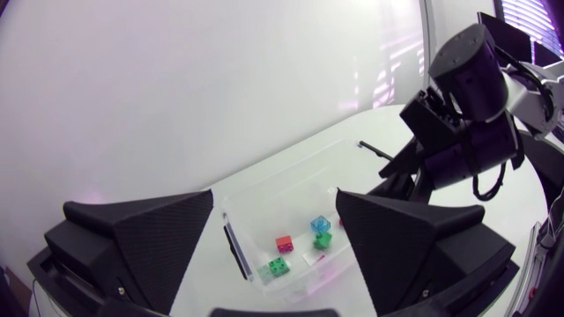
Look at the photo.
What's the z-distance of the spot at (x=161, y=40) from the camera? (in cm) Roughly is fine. Estimated at 42 centimetres.
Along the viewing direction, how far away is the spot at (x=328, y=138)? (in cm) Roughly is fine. Depth: 72 centimetres.
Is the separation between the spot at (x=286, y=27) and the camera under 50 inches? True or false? true
